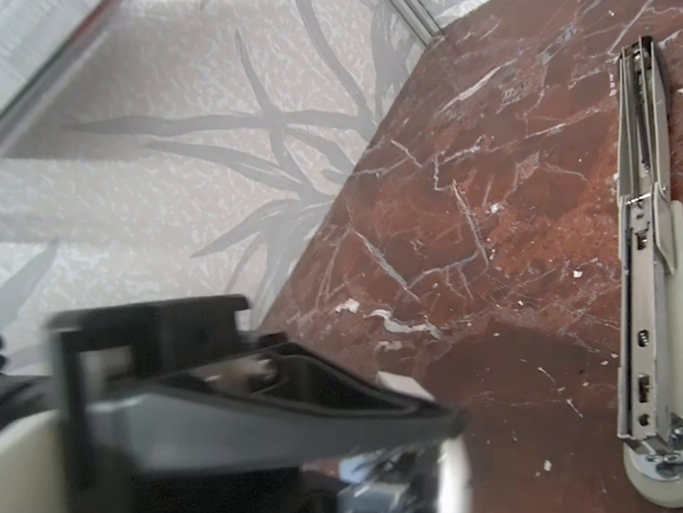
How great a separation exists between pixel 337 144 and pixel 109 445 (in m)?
0.716

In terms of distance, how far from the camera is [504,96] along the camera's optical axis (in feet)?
1.613

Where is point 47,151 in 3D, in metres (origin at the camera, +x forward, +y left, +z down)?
(0.662, 0.338, -0.111)

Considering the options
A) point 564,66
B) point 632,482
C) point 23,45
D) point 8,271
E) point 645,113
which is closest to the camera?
point 632,482

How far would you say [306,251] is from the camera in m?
0.712

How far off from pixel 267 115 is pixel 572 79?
472 millimetres

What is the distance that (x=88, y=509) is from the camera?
0.131 m

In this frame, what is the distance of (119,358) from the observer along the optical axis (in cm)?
14.2

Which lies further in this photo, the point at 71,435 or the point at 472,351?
the point at 472,351

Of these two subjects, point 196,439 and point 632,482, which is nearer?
point 196,439

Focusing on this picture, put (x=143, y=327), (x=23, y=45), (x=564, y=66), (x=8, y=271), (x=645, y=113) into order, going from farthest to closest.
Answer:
(x=8, y=271) > (x=23, y=45) > (x=564, y=66) > (x=645, y=113) > (x=143, y=327)

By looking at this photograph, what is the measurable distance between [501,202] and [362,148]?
460 mm

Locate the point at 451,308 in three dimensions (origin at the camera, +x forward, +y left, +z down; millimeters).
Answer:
(364, -88, 39)

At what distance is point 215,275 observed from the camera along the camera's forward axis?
738 millimetres

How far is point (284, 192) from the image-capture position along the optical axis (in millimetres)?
776

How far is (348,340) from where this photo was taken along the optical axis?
0.466 meters

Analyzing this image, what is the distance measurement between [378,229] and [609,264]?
31.8 cm

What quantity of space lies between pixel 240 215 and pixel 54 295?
0.243 m

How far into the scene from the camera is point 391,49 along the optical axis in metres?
0.841

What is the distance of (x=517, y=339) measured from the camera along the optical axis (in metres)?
0.291

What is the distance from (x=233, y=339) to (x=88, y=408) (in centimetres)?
4.7

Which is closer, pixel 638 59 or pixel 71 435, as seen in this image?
pixel 71 435

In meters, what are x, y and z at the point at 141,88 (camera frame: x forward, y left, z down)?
(0.700, 0.247, -0.197)
